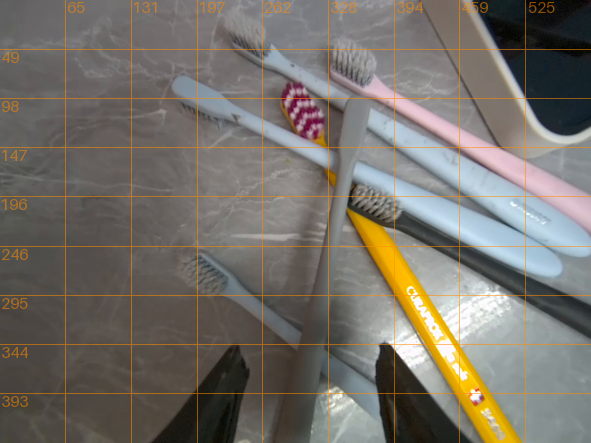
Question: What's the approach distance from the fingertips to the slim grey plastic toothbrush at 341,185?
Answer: Roughly 33 mm.

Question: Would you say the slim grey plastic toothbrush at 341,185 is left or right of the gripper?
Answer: Right.

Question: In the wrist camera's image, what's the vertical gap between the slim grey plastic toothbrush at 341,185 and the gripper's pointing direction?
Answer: 53 mm up.

